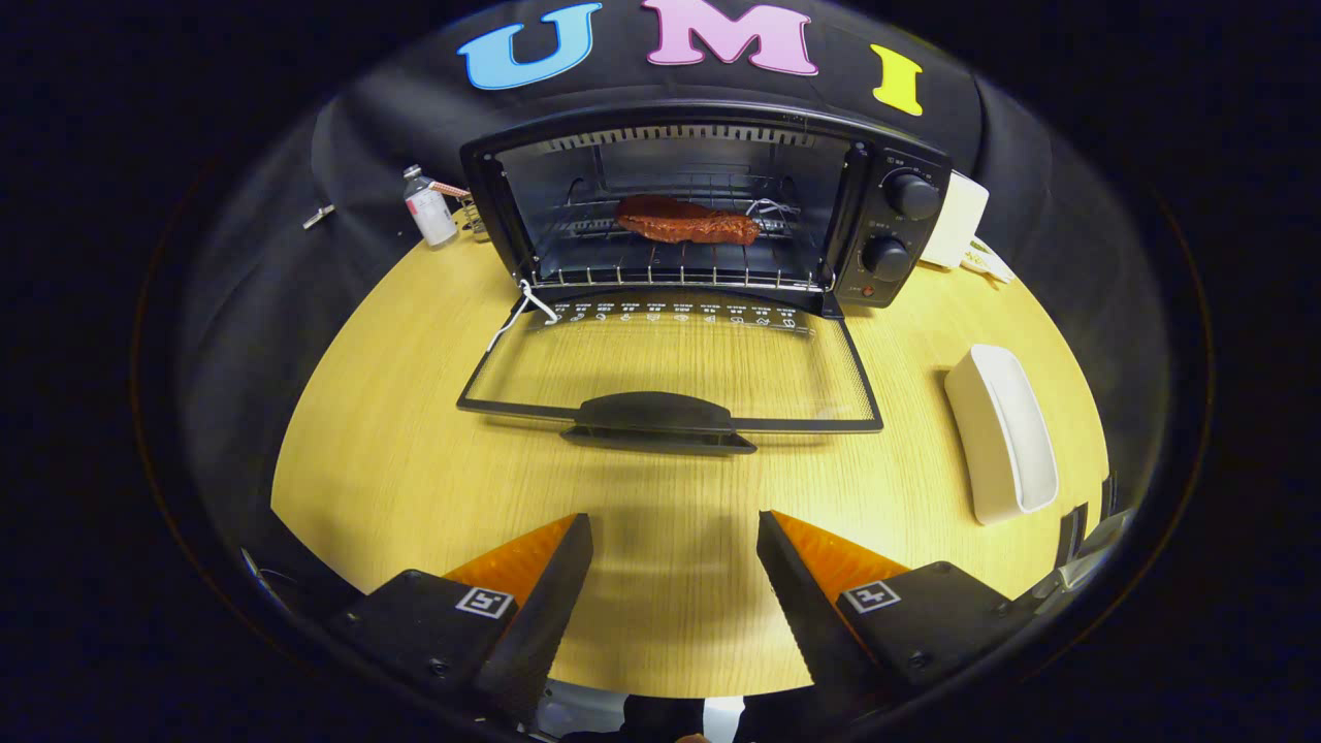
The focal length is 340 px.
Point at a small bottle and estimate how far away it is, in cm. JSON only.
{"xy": [426, 210], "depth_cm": 33.6}
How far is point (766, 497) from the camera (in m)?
0.18
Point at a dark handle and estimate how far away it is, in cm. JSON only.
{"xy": [658, 418], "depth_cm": 18.3}
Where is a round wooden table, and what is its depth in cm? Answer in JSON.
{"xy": [392, 453], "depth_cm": 21.6}
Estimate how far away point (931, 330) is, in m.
0.26
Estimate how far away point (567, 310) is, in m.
0.29
